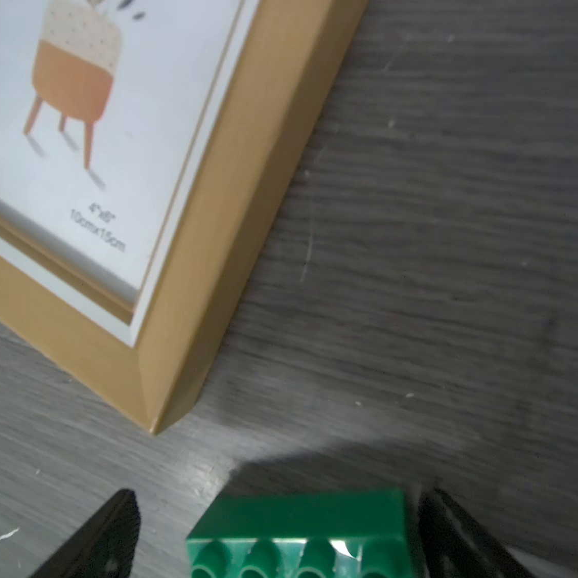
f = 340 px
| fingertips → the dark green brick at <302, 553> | 1 cm |
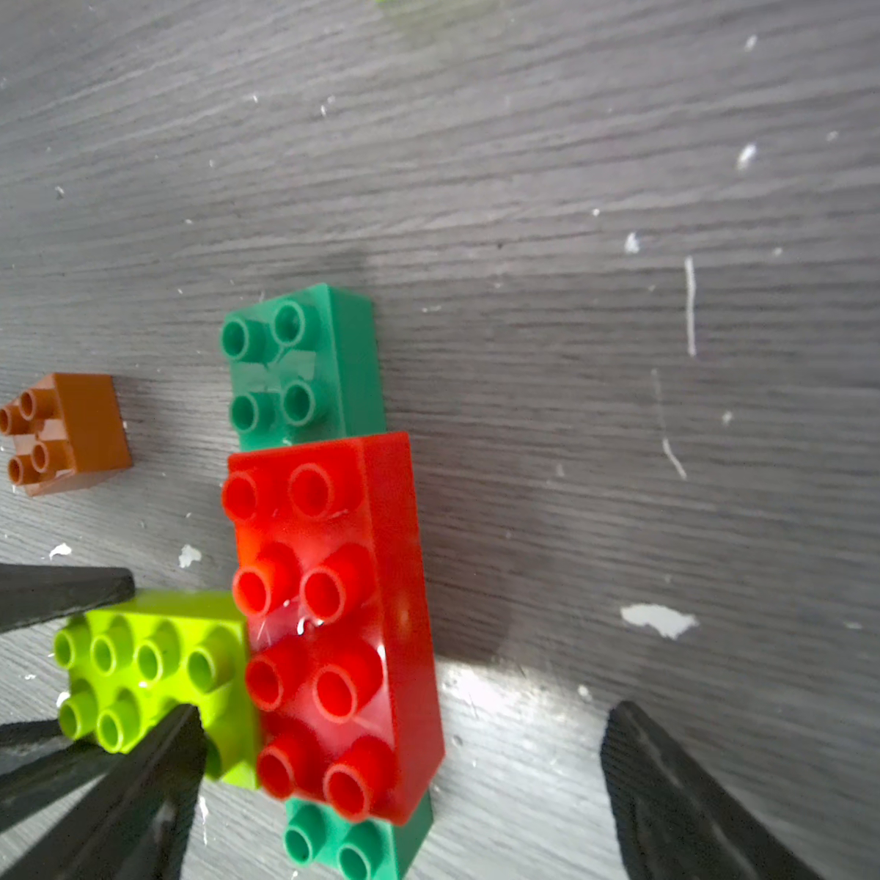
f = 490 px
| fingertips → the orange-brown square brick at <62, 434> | 14 cm |
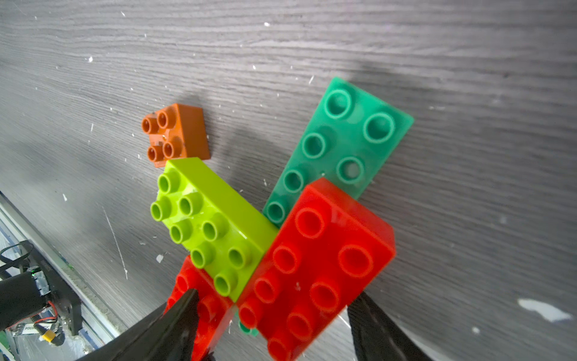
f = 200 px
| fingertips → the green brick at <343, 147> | 7 cm |
